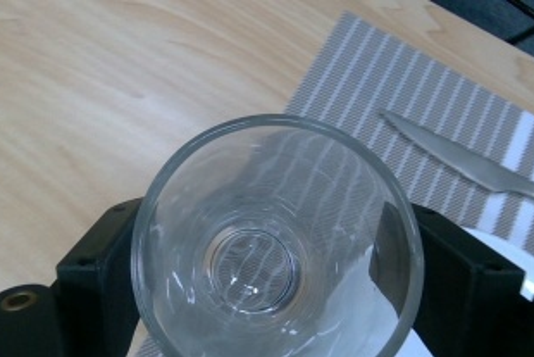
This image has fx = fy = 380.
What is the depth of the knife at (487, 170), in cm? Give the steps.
Actual span ≈ 2.0 cm
Edges: (480, 185), (493, 160)
Span in the image = √((493 − 480)² + (185 − 160)²) = 28 px
Distance = focal length × actual span ÷ span in the image = 380 × 2.0 ÷ 28 = 27.1 cm
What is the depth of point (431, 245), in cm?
8.0
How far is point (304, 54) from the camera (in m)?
0.269
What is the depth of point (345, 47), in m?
0.273
